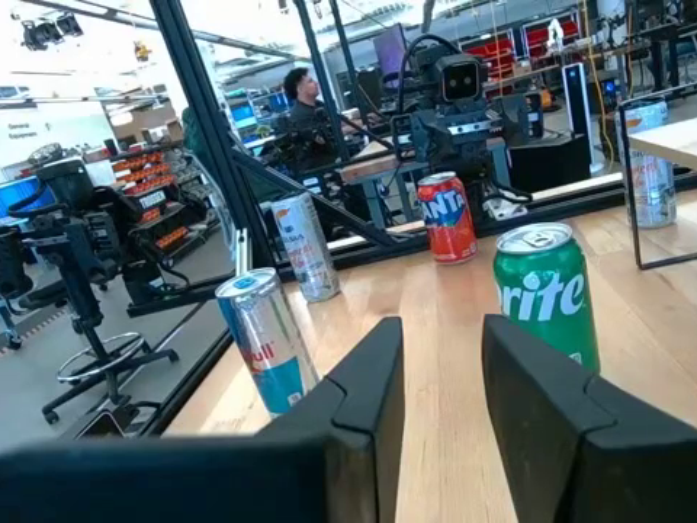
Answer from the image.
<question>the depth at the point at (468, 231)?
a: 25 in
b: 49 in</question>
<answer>a</answer>
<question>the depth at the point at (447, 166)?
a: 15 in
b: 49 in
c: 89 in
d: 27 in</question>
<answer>d</answer>
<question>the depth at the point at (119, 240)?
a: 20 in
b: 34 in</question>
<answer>b</answer>
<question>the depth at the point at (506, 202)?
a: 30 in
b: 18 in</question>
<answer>a</answer>
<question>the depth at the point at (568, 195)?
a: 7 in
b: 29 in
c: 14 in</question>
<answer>b</answer>
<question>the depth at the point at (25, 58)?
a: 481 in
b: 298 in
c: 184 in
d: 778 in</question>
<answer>c</answer>
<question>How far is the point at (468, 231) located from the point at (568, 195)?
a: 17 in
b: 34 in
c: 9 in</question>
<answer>c</answer>
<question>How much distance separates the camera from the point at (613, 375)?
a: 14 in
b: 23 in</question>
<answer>a</answer>
